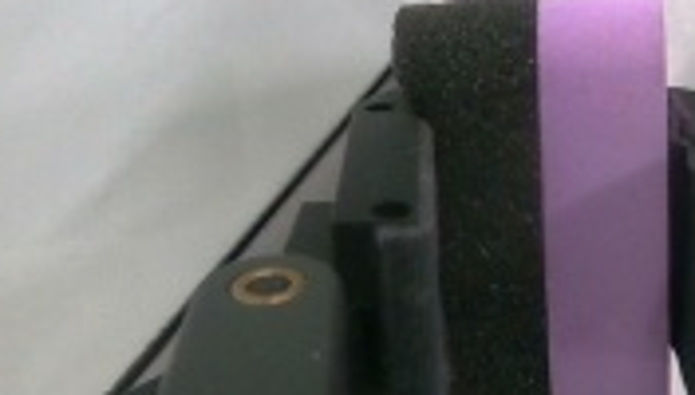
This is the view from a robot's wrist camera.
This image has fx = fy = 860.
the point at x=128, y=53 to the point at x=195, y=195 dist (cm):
3.0
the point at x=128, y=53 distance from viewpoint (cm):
16.9
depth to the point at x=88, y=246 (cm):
16.4
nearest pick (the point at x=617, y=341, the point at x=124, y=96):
point at x=617, y=341
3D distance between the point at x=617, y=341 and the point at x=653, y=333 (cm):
0.4
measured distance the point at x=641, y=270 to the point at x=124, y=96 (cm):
10.6
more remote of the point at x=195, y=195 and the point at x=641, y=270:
point at x=195, y=195
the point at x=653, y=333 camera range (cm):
10.0
